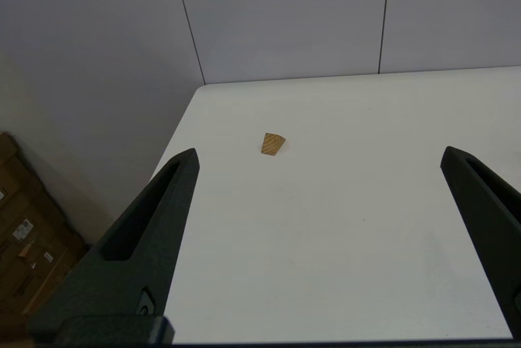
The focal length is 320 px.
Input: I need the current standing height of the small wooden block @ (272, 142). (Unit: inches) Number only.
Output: 0.7
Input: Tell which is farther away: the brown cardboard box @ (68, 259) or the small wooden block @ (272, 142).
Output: brown cardboard box
